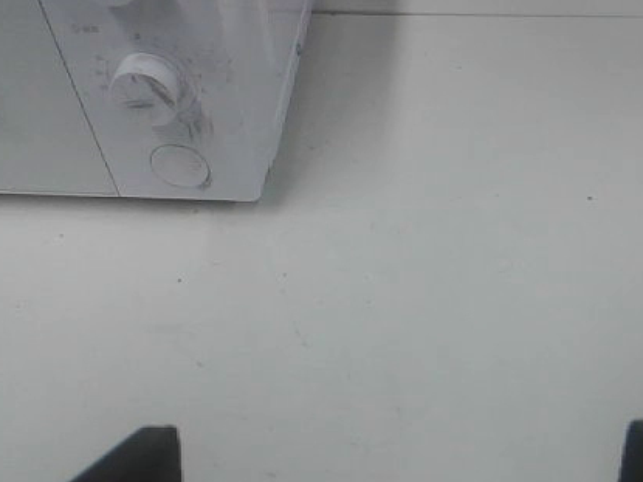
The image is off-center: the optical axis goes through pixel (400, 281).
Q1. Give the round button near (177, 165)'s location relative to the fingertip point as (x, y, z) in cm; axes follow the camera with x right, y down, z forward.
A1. (-13.7, -10.1, 35.9)

